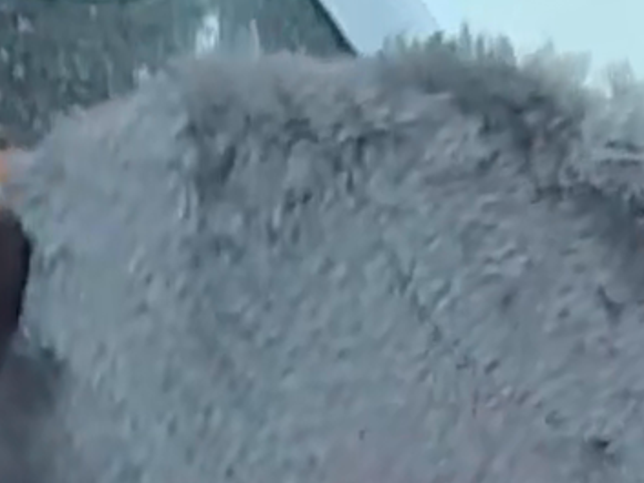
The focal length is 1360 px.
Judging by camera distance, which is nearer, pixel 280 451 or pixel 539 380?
pixel 539 380

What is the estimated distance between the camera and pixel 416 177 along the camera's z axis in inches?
10.03

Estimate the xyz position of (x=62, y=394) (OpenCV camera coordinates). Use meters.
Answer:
(-0.055, 0.033, 0.286)

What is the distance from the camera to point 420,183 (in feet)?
0.836

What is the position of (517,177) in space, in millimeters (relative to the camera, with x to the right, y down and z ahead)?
(34, -11, 245)

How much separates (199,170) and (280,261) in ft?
0.081

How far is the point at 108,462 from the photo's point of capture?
0.284 meters

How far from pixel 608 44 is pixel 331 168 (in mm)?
129

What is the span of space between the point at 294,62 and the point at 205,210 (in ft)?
0.115

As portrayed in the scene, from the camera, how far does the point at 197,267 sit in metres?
0.277

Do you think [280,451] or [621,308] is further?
[280,451]

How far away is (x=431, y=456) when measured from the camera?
0.267 metres

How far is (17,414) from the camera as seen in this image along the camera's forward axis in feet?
0.936

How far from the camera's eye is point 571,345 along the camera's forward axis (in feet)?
0.803

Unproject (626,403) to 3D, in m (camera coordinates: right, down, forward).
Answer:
(0.051, 0.028, 0.238)

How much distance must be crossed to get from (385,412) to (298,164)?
5.1 centimetres

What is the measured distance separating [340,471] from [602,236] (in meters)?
0.074

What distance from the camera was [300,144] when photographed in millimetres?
265

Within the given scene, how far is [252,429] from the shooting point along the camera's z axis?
279 mm

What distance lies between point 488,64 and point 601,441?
0.228 feet
